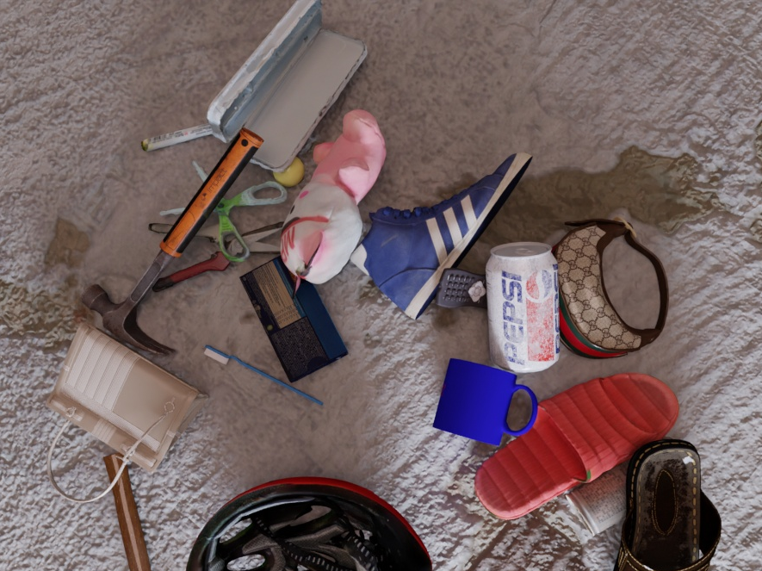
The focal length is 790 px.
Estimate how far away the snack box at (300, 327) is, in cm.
98.9
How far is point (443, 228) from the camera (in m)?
0.903
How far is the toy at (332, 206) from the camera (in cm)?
93.4
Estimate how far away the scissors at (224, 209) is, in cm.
100.8
